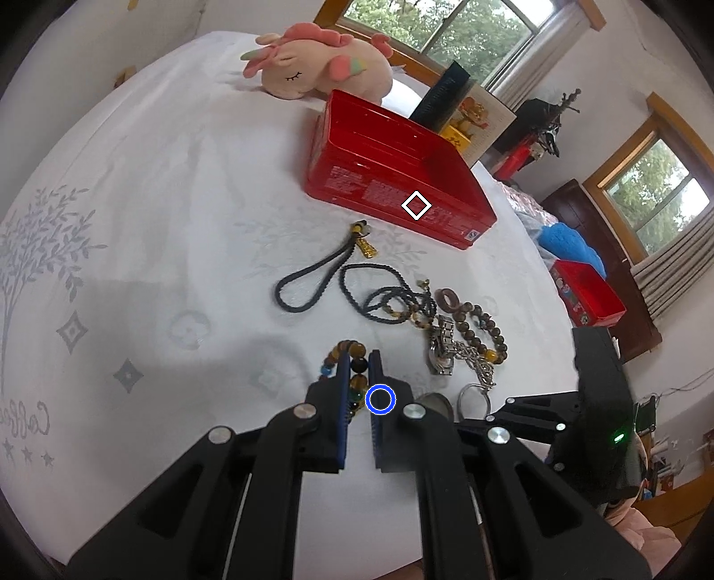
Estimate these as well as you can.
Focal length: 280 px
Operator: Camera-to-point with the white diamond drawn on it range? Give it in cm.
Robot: 30.2cm
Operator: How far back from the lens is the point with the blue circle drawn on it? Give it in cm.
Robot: 8.7cm
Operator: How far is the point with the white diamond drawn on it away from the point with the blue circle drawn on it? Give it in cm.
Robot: 26.3cm
